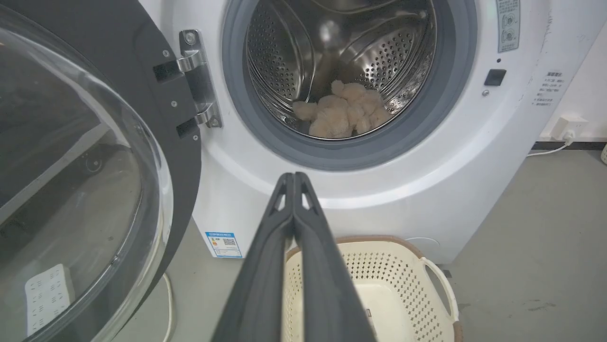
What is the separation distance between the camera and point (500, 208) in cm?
71.3

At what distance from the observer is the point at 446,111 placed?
0.338 metres

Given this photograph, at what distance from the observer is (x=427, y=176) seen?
0.405 m

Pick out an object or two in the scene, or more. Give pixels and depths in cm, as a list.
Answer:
- white power strip [48, 297]: 23.1 cm
- plush laundry [343, 112]: 60.3 cm

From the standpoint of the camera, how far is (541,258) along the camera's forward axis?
58.1 centimetres

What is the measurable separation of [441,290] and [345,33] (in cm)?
69.1

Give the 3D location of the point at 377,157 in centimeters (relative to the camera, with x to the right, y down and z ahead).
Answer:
(13.2, -1.3, 39.4)

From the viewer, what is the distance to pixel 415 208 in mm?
438

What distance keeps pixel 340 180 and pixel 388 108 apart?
32.6 centimetres

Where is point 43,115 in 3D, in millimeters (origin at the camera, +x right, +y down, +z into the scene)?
(-209, -40, 178)

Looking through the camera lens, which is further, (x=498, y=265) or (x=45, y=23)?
(x=498, y=265)

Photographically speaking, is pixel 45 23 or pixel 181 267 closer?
pixel 45 23

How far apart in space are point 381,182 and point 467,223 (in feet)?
0.686

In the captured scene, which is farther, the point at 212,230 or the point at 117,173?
the point at 212,230

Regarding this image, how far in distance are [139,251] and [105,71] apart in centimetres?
19.0

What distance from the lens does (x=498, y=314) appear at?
0.491 meters

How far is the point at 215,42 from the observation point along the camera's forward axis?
304 millimetres

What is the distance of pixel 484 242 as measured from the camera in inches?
24.82
